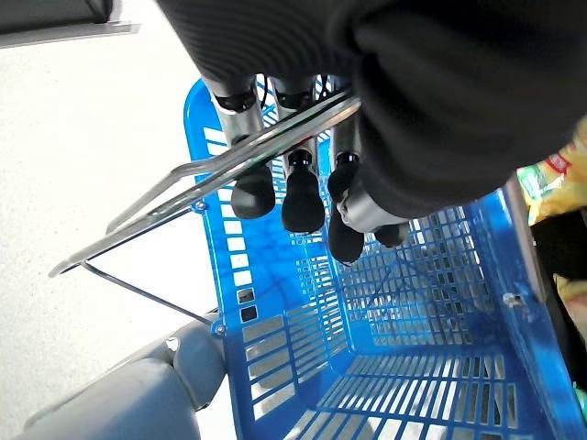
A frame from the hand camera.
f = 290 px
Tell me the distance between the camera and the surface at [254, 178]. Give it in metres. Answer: 0.118 m
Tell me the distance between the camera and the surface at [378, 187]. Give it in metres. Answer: 0.078 m
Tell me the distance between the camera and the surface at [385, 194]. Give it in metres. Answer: 0.078 m
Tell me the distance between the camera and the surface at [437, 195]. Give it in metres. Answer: 0.070 m
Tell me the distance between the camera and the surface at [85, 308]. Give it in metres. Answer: 0.616 m
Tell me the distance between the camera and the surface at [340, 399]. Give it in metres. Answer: 0.335 m
